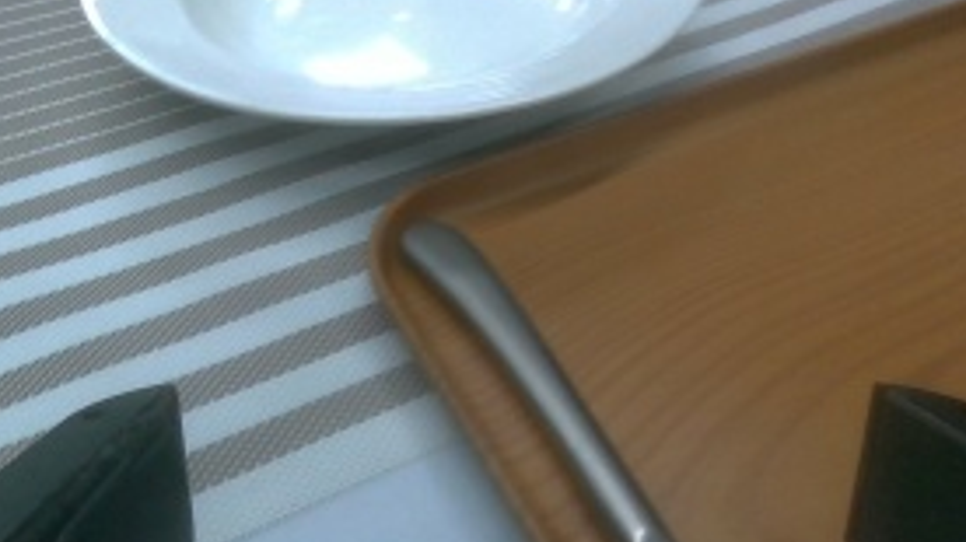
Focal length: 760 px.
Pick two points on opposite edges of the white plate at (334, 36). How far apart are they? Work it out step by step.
Real size: about 16.9 cm
Opposite edges: (103, 36), (670, 36)
Apparent size = 670 - 103 = 567 px
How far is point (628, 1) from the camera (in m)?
0.246
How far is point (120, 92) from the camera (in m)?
0.266
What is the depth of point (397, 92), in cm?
21.6
